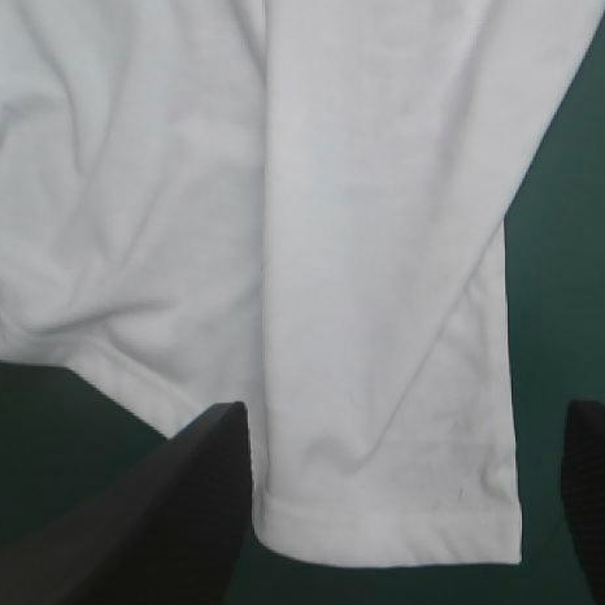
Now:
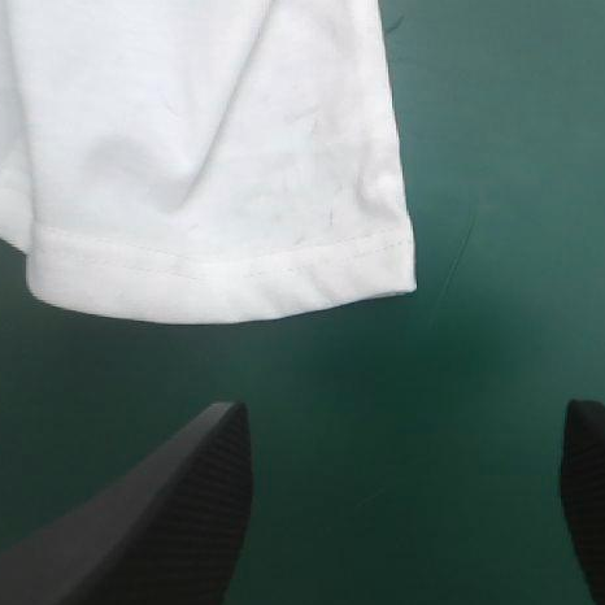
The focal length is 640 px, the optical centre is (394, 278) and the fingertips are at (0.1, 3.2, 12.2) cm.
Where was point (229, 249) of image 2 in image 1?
[385, 507]
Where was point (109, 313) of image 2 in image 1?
[308, 559]
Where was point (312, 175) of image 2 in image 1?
[449, 460]
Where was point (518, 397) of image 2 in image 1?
out of view
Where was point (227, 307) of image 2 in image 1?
[382, 554]
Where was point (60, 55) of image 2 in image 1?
[294, 379]
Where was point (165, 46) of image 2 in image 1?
[359, 367]
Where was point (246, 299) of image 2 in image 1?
[394, 548]
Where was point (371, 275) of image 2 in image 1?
[488, 544]
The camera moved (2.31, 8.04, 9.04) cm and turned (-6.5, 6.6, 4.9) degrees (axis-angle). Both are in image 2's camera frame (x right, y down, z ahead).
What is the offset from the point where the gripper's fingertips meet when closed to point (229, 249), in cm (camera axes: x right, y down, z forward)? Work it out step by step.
Match in image 1: (385, 507)
Lens distortion: small
With the camera's turn undone = (385, 507) rotated by (6.5, -6.6, -4.9) degrees = (328, 432)
Parallax in y = 432 − 249 = 183 px
Pixels from centre = 432 − 278 = 154 px
Depth = (focal length × move down − pixels from centre × move ahead) ÷ parallax = (640 × 8.04 − 154 × 9.04) ÷ 183 = (5145.6 − 1392.16) ÷ 183 = 3753.44 ÷ 183 = 20.5 cm
Right of the camera = (x − centre x) × depth ÷ focal length = (229 − 394) × 20.5 ÷ 640 = -5.3 cm
Down from the camera = (y − centre y) × depth ÷ focal length = (249 − 278) × 20.5 ÷ 640 = -0.9 cm
From the fingertips = (right, down, depth) − fingertips = (-5.3, -0.9, 20.5) − (0.1, 3.2, 12.2) = (-5.4, -4.1, 8.3) cm
Between the fingers? no
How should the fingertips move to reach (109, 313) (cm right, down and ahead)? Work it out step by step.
Match in image 1: (308, 559)
Lens distortion: small
With the camera's turn undone = (308, 559) rotated by (6.5, -6.6, -4.9) degrees = (258, 490)
Parallax in y = 490 − 313 = 177 px
Pixels from centre = 490 − 278 = 212 px
Depth = (focal length × move down − pixels from centre × move ahead) ÷ parallax = (640 × 8.04 − 212 × 9.04) ÷ 177 = (5145.6 − 1916.48) ÷ 177 = 3229.12 ÷ 177 = 18.2 cm
Right of the camera = (x − centre x) × depth ÷ focal length = (109 − 394) × 18.2 ÷ 640 = -8.1 cm
Down from the camera = (y − centre y) × depth ÷ focal length = (313 − 278) × 18.2 ÷ 640 = 1.0 cm
From the fingertips = (right, down, depth) − fingertips = (-8.1, 1.0, 18.2) − (0.1, 3.2, 12.2) = (-8.2, -2.2, 6.0) cm
Between the fingers? no
